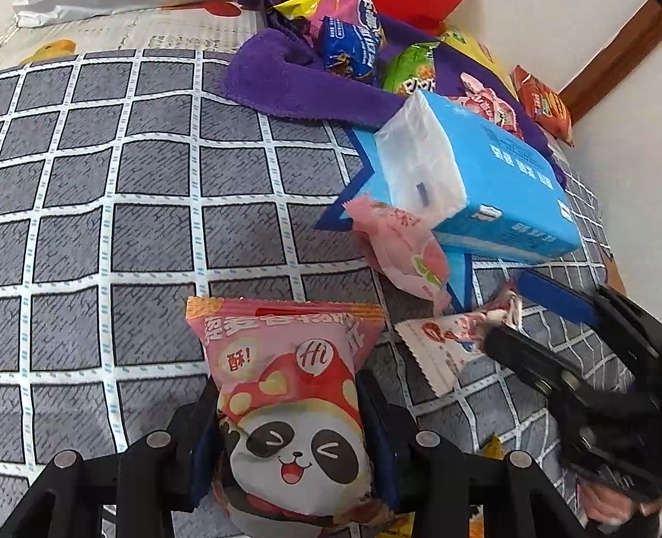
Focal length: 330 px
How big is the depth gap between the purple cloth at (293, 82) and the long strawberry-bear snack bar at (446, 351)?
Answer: approximately 2.1 centimetres
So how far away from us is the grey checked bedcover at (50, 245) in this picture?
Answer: approximately 10.4 centimetres
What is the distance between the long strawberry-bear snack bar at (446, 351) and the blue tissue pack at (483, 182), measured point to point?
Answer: approximately 8.6 centimetres
